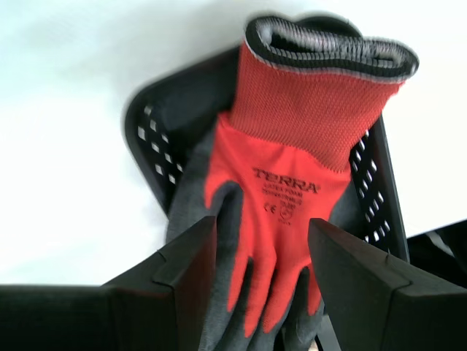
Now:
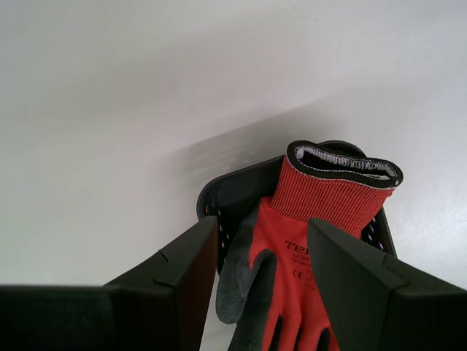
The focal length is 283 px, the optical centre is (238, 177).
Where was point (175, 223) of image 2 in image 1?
[112, 157]
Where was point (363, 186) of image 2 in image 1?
[361, 81]
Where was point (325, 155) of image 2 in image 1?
[305, 37]
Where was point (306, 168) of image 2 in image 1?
[277, 58]
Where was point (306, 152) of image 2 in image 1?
[275, 34]
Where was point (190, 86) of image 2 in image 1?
out of view
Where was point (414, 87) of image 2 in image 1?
out of view
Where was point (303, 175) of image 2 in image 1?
[273, 69]
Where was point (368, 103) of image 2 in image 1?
out of view
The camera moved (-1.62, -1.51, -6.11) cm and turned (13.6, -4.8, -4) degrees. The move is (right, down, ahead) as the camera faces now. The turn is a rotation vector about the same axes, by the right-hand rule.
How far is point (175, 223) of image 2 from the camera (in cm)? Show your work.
Same point in image 1: (112, 157)
Lens distortion: small
Without the rotation = (112, 157) rotated by (-13.6, 4.8, 4) degrees = (138, 216)
Disparity in x = 138 − 175 = -37 px
Pixels from centre = 138 − 238 = -100 px
Depth = (focal length × move right − pixels from centre × move ahead) ÷ disparity = (283 × (-1.62) − (-100) × (-6.11)) ÷ (-37) = (-458.46 − 611) ÷ (-37) = -1069.46 ÷ (-37) = 28.9 cm
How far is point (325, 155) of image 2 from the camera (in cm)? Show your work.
Same point in image 1: (305, 37)
Lens distortion: small
Without the rotation = (305, 37) rotated by (-13.6, 4.8, 4) degrees = (331, 116)
Disparity in y = 116 − 155 = -39 px
Pixels from centre = 116 − 177 = -61 px
Depth = (focal length × move down − pixels from centre × move ahead) ÷ disparity = (283 × (-1.51) − (-61) × (-6.11)) ÷ (-39) = (-427.33 − 372.71) ÷ (-39) = -800.04 ÷ (-39) = 20.5 cm
